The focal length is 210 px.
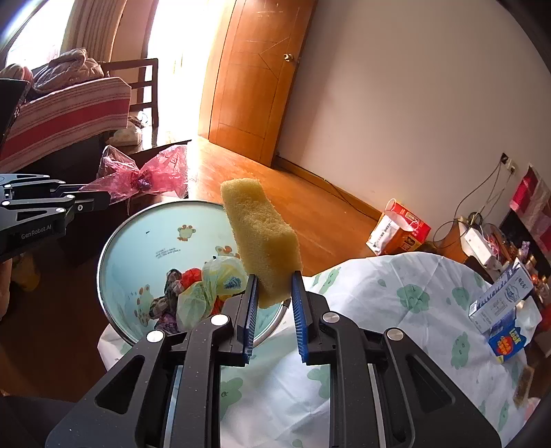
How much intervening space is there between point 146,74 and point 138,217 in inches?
62.86

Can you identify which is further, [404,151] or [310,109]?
[310,109]

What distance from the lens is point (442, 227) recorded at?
1280 millimetres

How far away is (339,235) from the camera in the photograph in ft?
4.425

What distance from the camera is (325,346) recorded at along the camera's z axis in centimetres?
6.6

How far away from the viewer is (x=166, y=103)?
254.4cm

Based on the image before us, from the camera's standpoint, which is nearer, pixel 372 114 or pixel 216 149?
pixel 372 114

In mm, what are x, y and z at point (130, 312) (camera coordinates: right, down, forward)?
(-194, 117, 224)

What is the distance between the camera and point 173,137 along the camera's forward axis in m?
0.903

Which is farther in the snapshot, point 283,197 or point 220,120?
point 220,120

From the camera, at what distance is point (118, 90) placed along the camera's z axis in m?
0.448

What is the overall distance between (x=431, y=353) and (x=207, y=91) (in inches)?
94.29

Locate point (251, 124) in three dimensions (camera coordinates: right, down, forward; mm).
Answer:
(-183, -890, 1722)

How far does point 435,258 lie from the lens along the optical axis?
30.6 centimetres

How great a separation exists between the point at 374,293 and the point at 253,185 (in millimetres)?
188

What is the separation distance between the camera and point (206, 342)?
0.204 feet

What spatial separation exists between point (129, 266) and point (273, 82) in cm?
169.5
